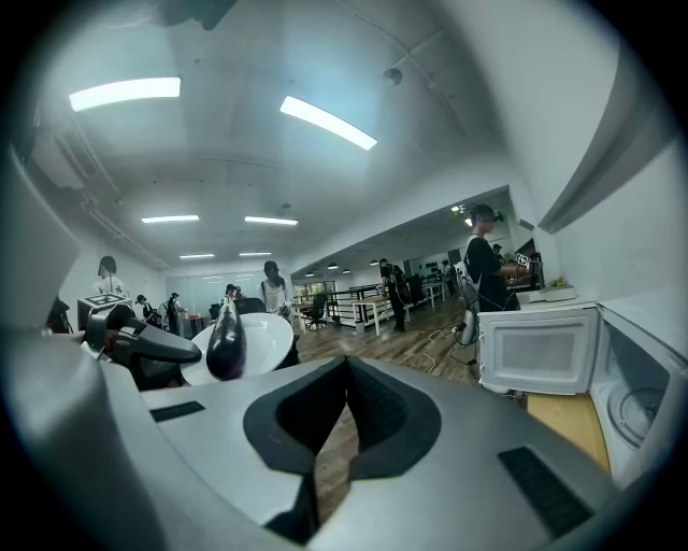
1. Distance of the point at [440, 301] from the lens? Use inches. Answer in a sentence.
The camera sees the point at [440, 301] at a depth of 206.3 inches.
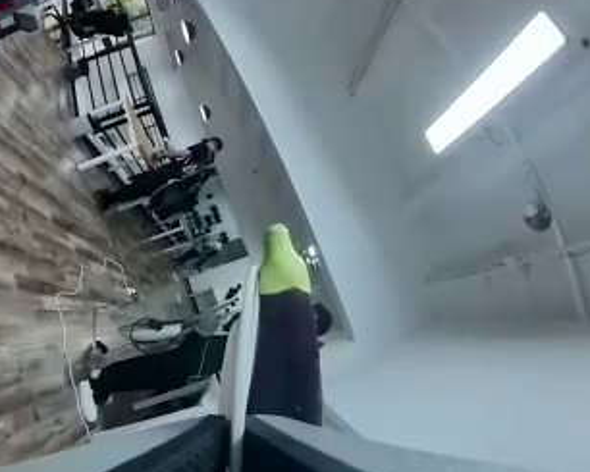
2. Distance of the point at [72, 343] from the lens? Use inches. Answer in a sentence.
The camera sees the point at [72, 343] at a depth of 58.3 inches.
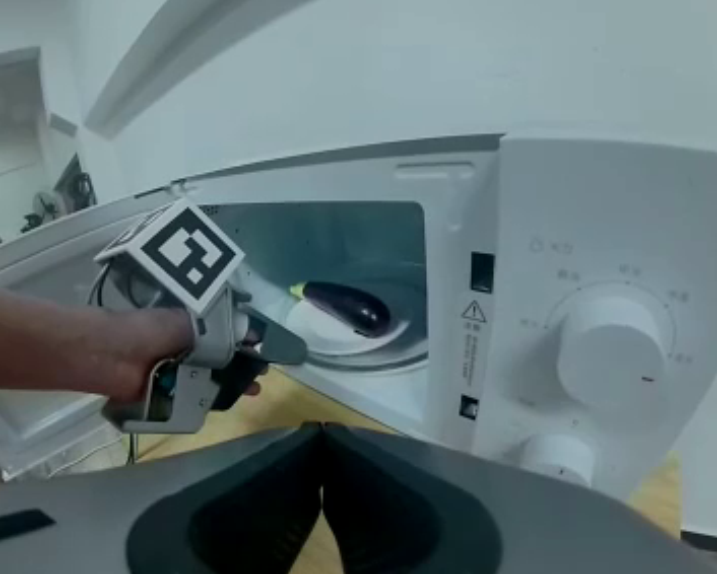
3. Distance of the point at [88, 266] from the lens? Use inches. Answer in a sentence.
The camera sees the point at [88, 266] at a depth of 9.8 inches.
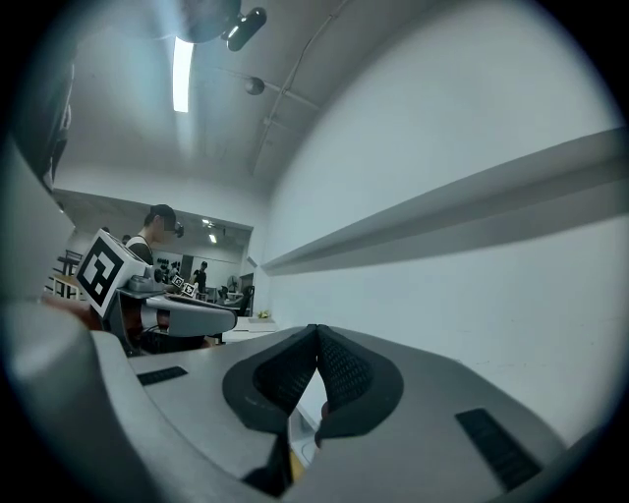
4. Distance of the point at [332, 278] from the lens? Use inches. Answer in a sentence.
The camera sees the point at [332, 278] at a depth of 37.7 inches.
